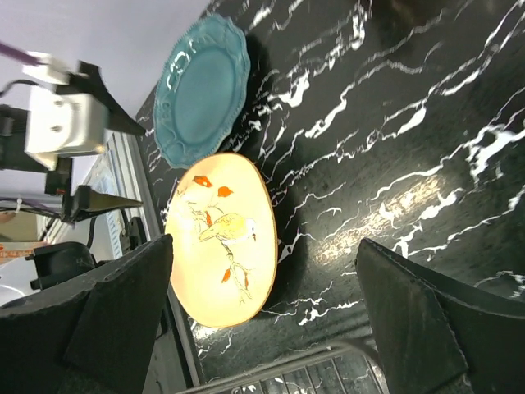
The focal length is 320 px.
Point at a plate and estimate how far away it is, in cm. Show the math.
Pixel: (201, 88)
Edges: (174, 166), (228, 18)
Size in pixels = sqrt((228 - 174)**2 + (166 - 18)**2) = 158 px
True size ~ 20.1 cm
Distance from the camera = focal length * true size / size in pixels = 320 * 20.1 / 158 = 40.7 cm
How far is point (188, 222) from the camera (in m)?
0.431
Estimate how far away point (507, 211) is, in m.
0.213
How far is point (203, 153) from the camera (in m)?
0.403
